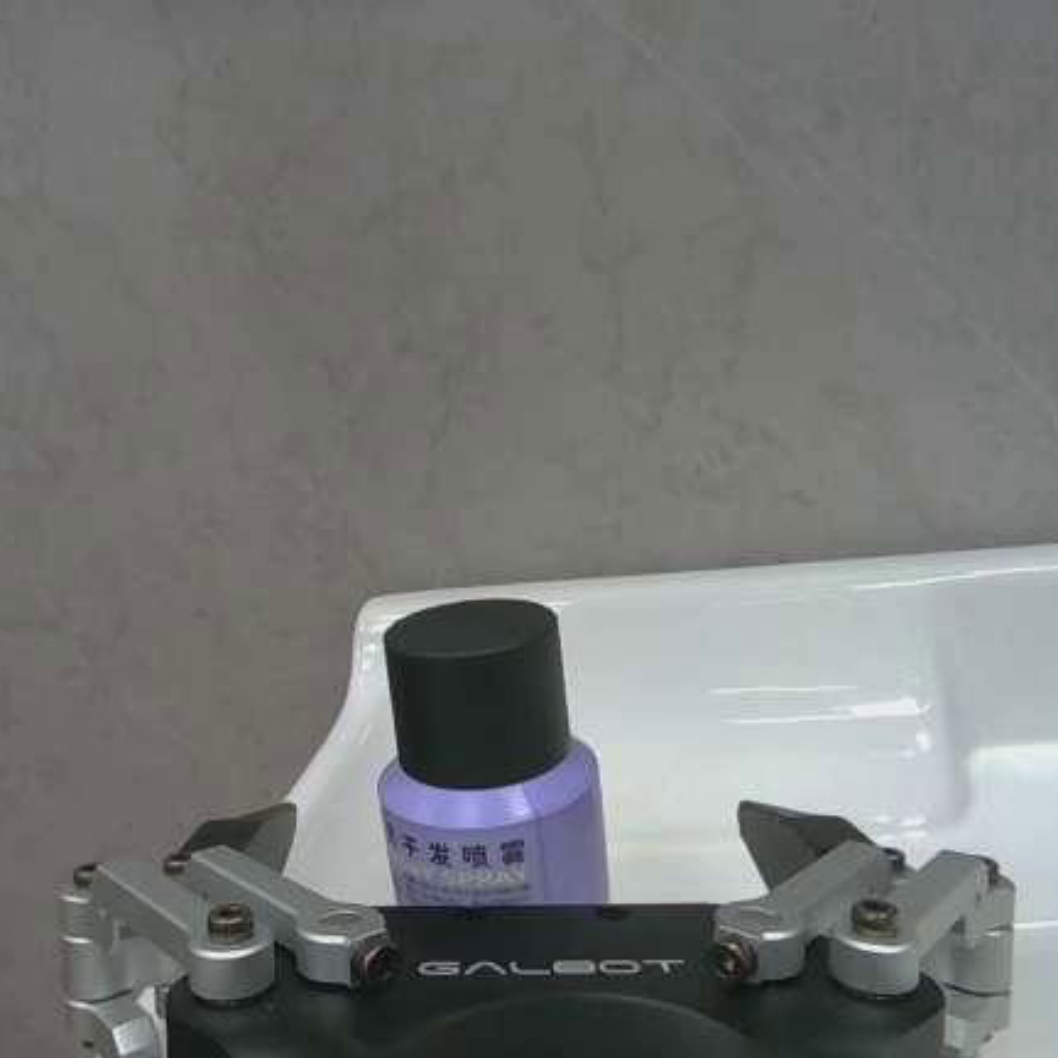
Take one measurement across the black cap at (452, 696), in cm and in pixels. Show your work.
True span: about 3.1 cm
Endpoints: (393, 703), (561, 685)
Span in pixels = sqrt((561 - 393)^2 + (703 - 685)^2) = 169 px
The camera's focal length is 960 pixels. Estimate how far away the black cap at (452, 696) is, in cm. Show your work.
Depth = focal length * true span / span in pixels = 960 * 3.1 / 169 = 17.6 cm
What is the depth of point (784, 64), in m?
0.316
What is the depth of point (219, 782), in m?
0.447
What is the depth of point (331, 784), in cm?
30.4
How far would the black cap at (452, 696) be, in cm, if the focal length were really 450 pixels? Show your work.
Depth = focal length * true span / span in pixels = 450 * 3.1 / 169 = 8.3 cm
